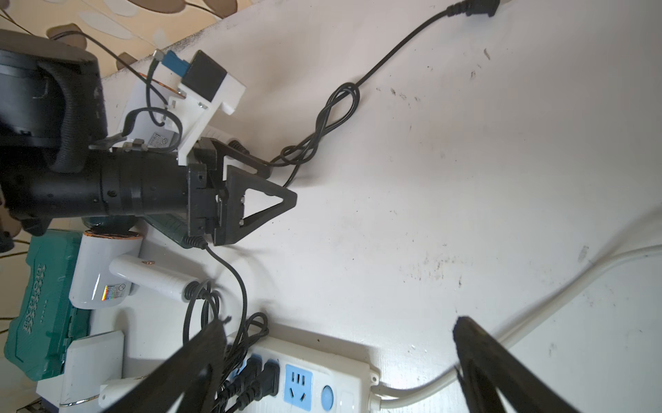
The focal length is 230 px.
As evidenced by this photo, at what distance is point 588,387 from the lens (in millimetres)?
175

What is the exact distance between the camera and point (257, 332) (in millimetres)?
296

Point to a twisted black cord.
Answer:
[322, 129]

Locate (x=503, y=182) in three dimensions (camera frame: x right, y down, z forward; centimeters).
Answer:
(15.7, -1.8, 21.6)

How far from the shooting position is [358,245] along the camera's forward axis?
261 millimetres

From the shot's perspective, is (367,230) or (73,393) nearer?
(367,230)

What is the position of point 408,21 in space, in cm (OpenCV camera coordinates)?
(8.8, -20.3, 27.7)

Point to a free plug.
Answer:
[476, 8]

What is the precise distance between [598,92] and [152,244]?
610 mm

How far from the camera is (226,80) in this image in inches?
7.39

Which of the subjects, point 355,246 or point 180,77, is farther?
point 355,246

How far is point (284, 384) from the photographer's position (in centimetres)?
24.3

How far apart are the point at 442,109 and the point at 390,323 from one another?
0.216 m

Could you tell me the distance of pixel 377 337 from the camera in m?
0.240

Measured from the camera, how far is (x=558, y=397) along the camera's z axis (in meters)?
0.061

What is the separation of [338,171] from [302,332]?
0.605 ft

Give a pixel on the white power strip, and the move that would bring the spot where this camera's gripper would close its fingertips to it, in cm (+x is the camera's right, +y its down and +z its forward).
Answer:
(344, 375), offset (0.9, 10.3, 12.5)

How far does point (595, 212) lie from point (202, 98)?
329mm

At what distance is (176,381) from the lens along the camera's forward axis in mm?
69

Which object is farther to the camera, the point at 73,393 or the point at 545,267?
the point at 73,393
